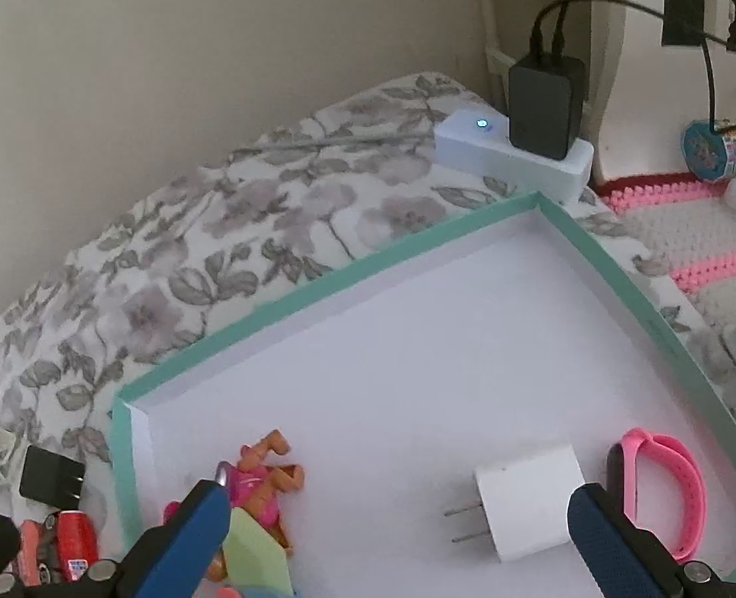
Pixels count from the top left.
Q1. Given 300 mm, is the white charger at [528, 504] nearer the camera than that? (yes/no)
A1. yes

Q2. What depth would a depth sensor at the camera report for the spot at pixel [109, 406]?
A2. approx. 251 mm

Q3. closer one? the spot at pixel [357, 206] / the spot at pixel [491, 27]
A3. the spot at pixel [357, 206]

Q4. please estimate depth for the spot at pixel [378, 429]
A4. approx. 191 mm

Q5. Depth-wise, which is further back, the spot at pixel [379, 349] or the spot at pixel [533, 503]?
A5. the spot at pixel [379, 349]

